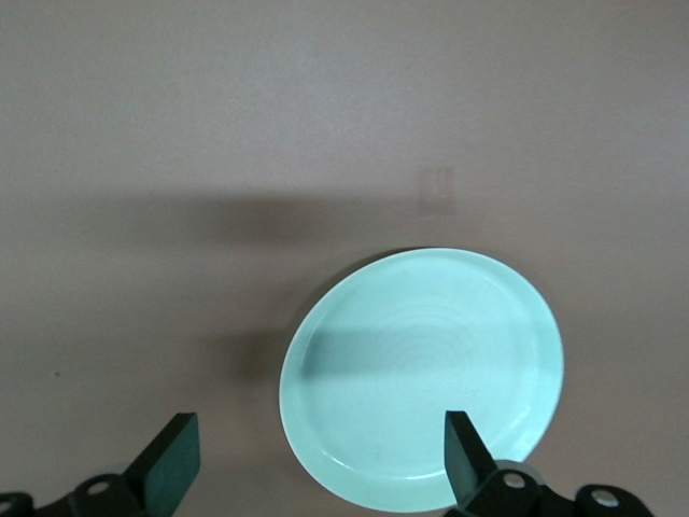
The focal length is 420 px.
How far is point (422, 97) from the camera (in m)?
0.24
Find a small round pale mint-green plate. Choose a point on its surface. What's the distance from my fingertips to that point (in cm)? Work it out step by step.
Where the fingertips would meet: at (321, 421), depth ≈ 16.4 cm
Small round pale mint-green plate: at (432, 331), depth ≈ 27.3 cm
Forward = object depth - fingertip depth = 27.3 - 16.4 = 10.9 cm
Right of the fingertips ≈ 6.6 cm
Down from the fingertips ≈ -1.8 cm
Straight-line distance = sqrt(forward^2 + right^2 + down^2) = sqrt(10.9^2 + 6.6^2 + (-1.8)^2) = 12.9 cm
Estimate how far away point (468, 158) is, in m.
0.25
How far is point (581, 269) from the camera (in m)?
0.28
